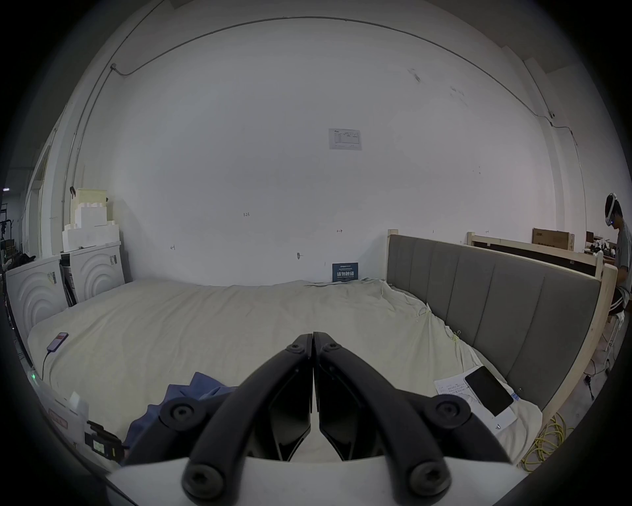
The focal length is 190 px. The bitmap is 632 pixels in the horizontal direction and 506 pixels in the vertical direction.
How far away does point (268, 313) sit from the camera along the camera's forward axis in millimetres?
762

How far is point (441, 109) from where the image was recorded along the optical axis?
3.560 ft

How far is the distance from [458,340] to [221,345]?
2.482ft

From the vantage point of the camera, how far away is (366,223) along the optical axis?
3.998ft

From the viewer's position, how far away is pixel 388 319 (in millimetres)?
650

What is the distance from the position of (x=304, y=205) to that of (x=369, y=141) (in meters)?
0.652

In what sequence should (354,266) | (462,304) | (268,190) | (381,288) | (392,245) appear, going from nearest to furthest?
(462,304) → (381,288) → (392,245) → (268,190) → (354,266)

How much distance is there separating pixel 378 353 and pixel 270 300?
602mm

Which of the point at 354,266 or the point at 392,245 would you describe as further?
the point at 354,266

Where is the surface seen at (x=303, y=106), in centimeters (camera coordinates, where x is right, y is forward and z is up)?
(-9.2, 105.9, 104.4)

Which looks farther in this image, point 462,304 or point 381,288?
point 381,288

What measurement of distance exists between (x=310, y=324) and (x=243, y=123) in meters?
1.343

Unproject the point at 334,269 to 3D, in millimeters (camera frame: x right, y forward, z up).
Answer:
(125, 1253, -110)

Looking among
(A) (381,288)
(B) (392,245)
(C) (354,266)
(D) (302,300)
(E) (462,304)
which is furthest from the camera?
(C) (354,266)

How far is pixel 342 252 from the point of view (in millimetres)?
1239

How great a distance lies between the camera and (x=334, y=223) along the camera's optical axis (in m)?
1.208

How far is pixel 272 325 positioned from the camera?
0.663 m

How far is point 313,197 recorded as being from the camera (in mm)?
1175

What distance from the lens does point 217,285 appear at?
122.2 centimetres

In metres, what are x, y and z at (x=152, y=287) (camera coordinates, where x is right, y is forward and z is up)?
(-1.147, 0.970, -0.239)

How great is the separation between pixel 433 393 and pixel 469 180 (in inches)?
67.45

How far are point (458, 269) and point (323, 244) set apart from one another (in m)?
0.841

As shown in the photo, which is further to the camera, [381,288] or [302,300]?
[381,288]
